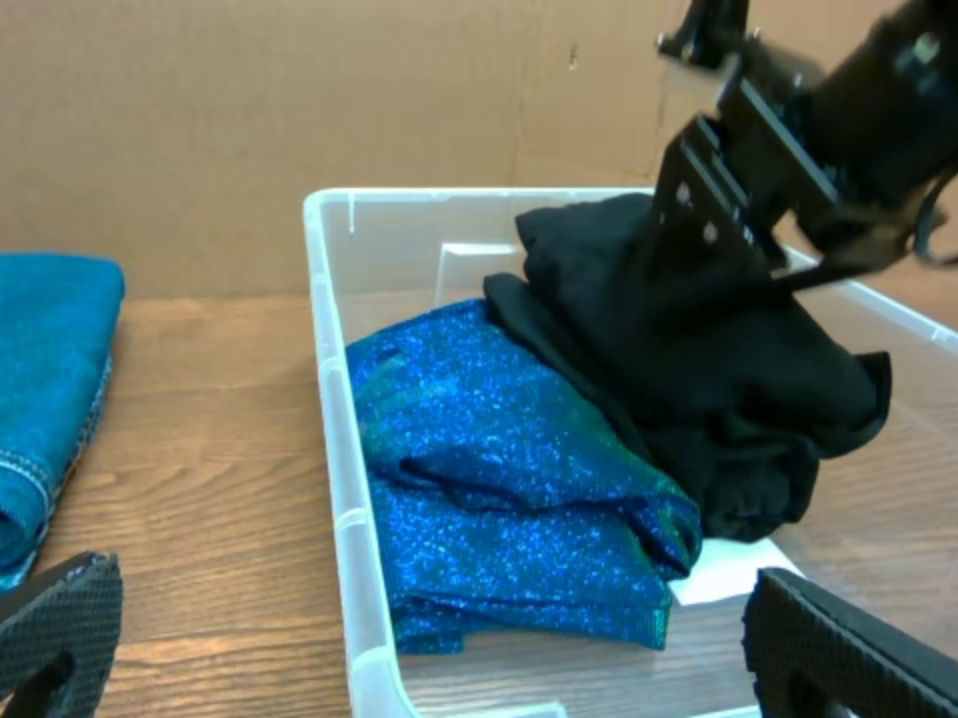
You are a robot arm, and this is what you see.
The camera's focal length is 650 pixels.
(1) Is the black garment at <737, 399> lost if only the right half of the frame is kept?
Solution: no
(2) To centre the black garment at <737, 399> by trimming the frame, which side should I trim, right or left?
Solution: left
